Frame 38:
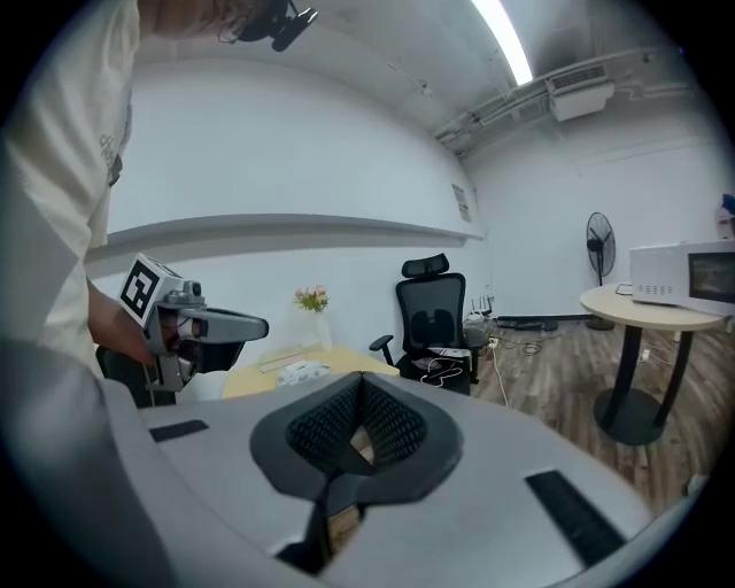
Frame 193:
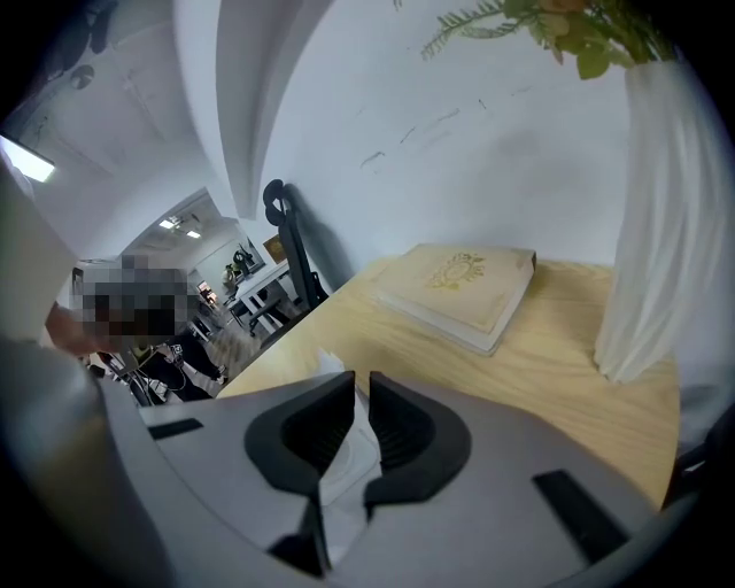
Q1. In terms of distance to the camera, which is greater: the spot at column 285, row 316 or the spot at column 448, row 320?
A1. the spot at column 285, row 316

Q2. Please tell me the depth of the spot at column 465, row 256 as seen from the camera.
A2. 24.0 cm

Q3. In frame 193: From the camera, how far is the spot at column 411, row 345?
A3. 22.1 cm

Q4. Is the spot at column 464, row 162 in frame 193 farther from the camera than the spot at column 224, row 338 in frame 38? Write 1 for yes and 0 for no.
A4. 1

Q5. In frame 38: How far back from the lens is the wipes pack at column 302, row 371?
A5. 58.0 cm

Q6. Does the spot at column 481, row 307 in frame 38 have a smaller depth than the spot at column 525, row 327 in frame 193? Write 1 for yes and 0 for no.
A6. 0

